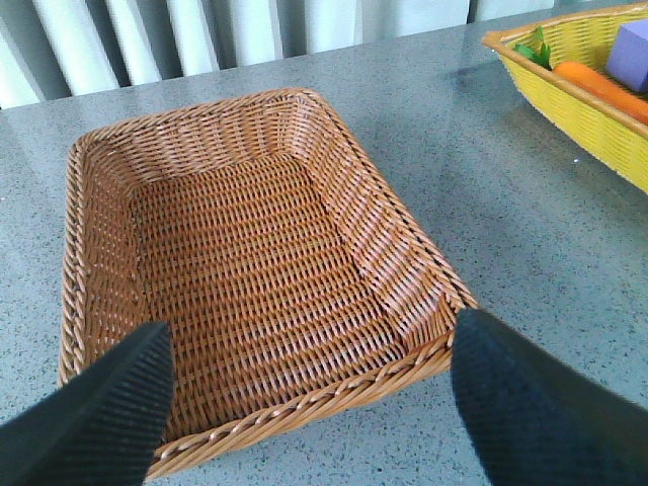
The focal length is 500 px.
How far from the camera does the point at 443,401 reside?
1.076 ft

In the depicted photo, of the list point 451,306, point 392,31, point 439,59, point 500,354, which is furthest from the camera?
point 392,31

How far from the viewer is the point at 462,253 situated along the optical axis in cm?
42.2

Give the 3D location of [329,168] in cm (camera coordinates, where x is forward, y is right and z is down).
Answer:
(45.6, 0.5, -4.8)

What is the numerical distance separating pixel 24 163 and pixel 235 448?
44.8 centimetres

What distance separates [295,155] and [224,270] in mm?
161

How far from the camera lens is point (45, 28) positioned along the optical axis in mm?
613

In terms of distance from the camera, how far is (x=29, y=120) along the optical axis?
60.9cm

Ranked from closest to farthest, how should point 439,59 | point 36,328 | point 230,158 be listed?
point 36,328
point 230,158
point 439,59

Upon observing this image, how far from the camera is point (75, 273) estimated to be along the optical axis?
0.337 meters

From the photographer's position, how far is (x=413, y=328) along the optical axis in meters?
0.339

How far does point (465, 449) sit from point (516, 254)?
0.573 ft

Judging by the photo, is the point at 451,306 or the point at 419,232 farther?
the point at 419,232

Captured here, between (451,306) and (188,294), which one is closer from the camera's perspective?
(451,306)

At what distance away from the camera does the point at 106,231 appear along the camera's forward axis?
40.2 cm

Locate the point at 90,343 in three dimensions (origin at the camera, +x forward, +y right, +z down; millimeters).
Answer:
(305, -142, 75)

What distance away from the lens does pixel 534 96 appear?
1.783 feet

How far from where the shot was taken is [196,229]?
0.439 meters

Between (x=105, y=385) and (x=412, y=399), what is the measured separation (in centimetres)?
28.2

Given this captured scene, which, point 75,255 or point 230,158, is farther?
point 230,158

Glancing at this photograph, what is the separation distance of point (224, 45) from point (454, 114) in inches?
13.25

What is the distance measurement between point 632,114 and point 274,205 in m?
0.382

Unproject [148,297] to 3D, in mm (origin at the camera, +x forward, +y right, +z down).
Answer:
(385, -136, 59)
